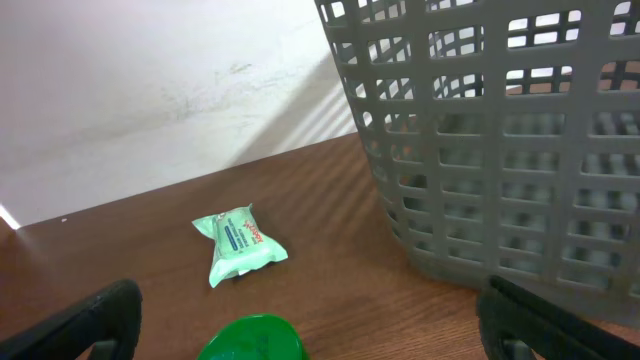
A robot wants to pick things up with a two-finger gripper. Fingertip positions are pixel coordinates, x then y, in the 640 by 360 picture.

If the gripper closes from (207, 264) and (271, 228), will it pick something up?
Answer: Yes

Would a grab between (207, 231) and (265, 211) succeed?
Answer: No

